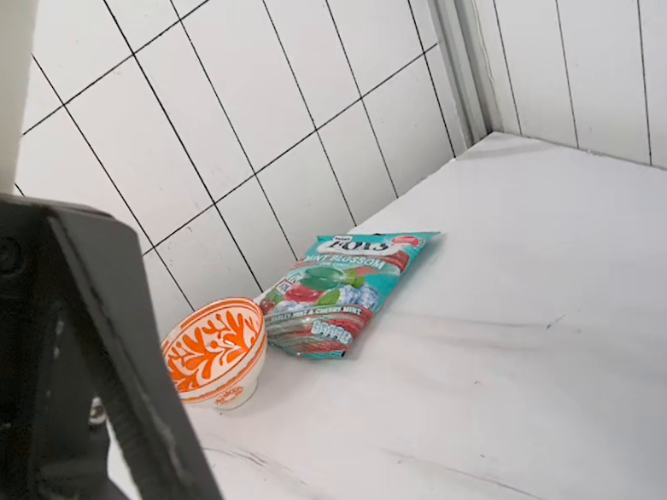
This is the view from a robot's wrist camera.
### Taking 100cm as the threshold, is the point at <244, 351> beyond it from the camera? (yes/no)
no

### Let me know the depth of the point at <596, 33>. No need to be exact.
approx. 56cm

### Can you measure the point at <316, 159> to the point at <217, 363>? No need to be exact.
approx. 27cm

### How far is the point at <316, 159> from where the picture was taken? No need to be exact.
approx. 68cm

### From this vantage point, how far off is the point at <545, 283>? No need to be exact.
approx. 49cm

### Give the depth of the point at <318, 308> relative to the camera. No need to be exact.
approx. 53cm

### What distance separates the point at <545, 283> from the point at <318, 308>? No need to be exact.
approx. 18cm

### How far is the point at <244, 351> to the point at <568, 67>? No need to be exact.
approx. 38cm

